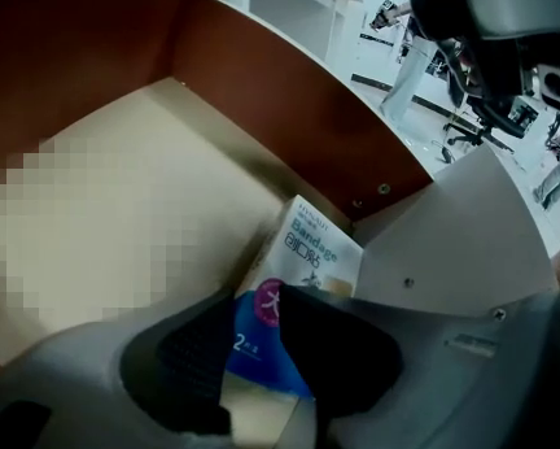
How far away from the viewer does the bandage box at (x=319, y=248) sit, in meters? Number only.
0.165
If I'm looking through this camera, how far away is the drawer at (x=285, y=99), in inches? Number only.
6.0
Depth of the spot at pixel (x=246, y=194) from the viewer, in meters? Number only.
0.172
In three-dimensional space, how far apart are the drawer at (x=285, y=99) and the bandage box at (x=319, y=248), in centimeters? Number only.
13.4
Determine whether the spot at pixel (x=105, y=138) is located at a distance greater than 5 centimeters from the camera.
yes
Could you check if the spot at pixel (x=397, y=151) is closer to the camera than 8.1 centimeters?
no
